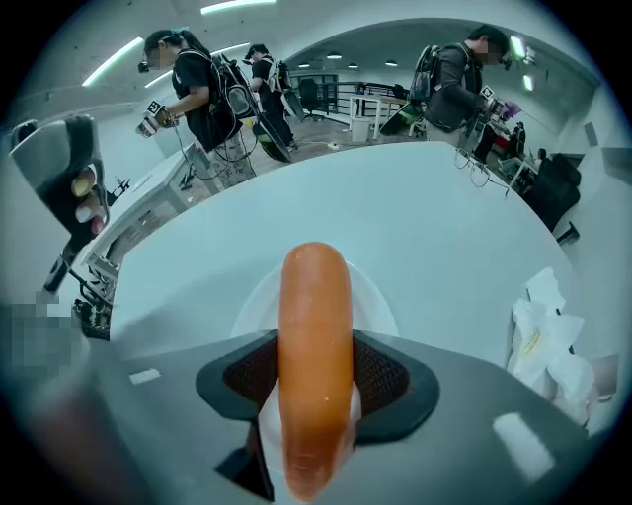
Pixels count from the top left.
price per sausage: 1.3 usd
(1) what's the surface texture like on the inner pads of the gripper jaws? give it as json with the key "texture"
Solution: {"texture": "fine bumpy grid"}
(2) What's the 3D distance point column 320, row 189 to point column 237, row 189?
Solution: Approx. 14.7 centimeters.
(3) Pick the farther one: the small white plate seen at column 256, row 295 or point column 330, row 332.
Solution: The small white plate seen at column 256, row 295.
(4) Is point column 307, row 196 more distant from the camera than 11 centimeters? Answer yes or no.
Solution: Yes.
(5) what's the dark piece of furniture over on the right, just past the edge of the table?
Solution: a black office chair
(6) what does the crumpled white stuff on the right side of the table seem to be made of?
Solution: it looks like thin paper or tissue.
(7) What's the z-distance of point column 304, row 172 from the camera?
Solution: Approx. 24.5 centimeters.
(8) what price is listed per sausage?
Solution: 1.3 usd
